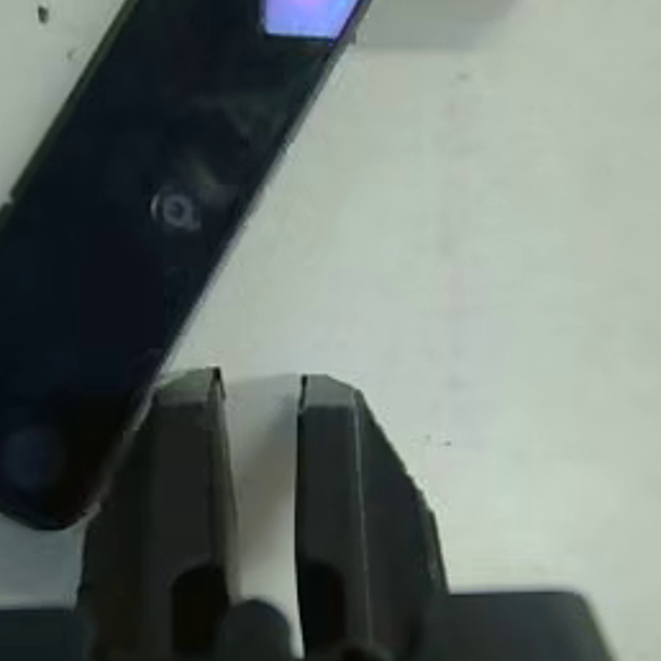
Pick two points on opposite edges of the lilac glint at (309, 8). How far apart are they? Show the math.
Actual size ≈ 1.3 cm
Edges: (259, 6), (351, 10)
Apparent size = √((351 − 259)² + (10 − 6)²) = 92 px
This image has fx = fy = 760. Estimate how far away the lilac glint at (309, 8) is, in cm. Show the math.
Depth = focal length × actual size ÷ apparent size = 760 × 1.3 ÷ 92 = 10.7 cm
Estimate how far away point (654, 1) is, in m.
0.129
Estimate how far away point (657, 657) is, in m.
0.129
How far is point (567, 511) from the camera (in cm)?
12.6
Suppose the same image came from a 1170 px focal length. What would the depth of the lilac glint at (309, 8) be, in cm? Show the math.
Depth = focal length × actual size ÷ apparent size = 1170 × 1.3 ÷ 92 = 16.5 cm
